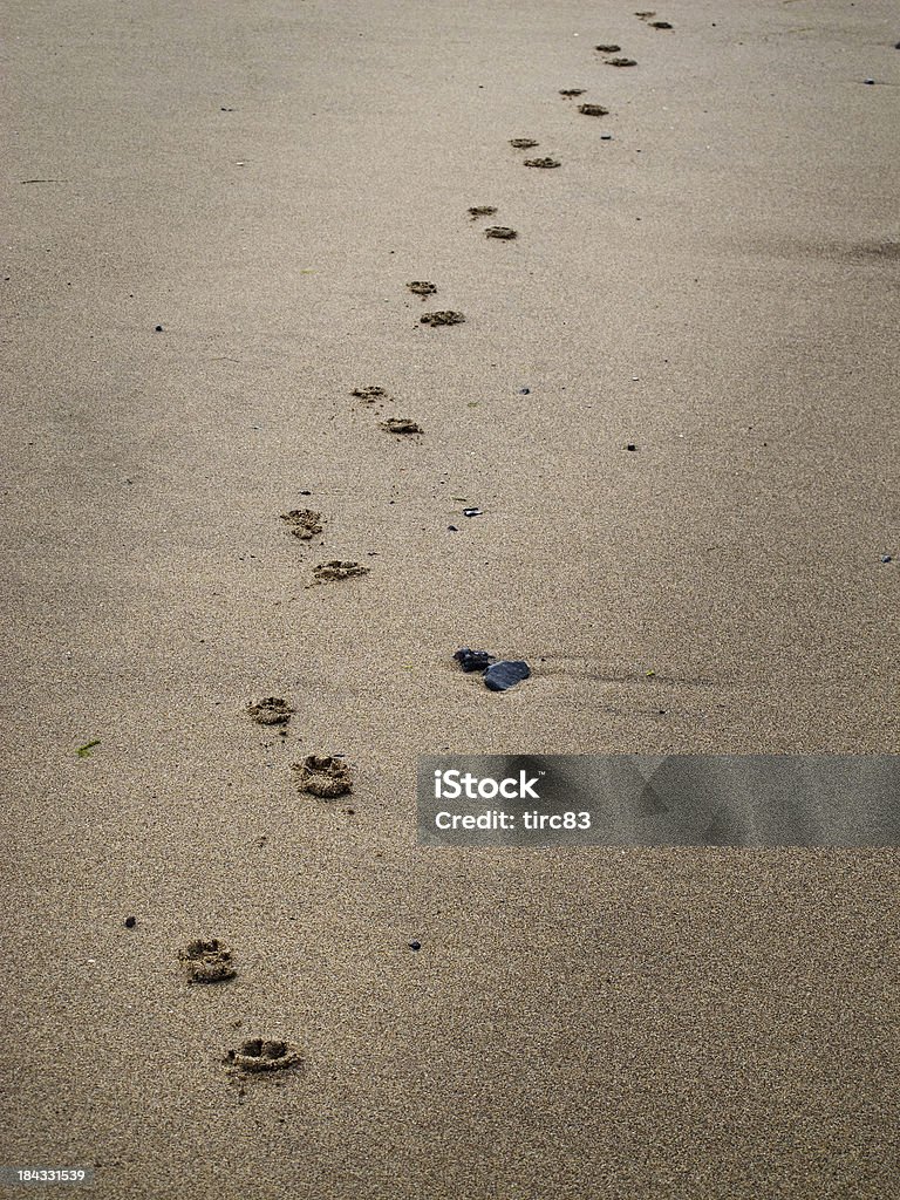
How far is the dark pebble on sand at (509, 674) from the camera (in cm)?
298.0
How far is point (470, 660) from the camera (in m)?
3.014
